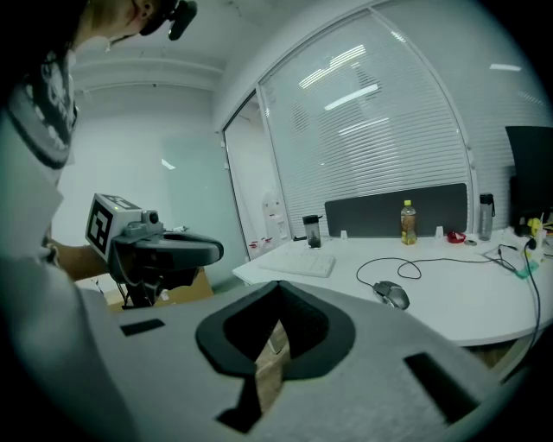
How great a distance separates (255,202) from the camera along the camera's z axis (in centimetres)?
225.0

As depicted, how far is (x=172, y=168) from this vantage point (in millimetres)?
1368

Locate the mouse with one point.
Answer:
[394, 295]

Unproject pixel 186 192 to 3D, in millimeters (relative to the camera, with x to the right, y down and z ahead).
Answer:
(-1176, -327, 1477)

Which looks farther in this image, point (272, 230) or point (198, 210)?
point (272, 230)

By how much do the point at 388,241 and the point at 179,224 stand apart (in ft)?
6.582

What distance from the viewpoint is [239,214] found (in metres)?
1.882

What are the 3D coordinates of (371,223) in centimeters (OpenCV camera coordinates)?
(53.5, 3.4, 64.7)

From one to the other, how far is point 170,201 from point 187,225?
378 mm

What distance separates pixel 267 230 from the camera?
241.5 centimetres

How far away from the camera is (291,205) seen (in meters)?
1.081

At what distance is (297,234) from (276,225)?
120.8 centimetres

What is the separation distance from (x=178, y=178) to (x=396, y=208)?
84.28 inches

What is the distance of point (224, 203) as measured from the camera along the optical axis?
1.768 metres

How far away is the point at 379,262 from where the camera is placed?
43.0 cm

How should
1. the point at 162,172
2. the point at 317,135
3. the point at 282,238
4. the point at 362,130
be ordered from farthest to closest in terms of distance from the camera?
the point at 282,238 > the point at 162,172 > the point at 317,135 > the point at 362,130

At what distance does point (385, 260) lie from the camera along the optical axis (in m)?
0.425

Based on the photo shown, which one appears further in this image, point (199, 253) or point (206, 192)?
point (206, 192)
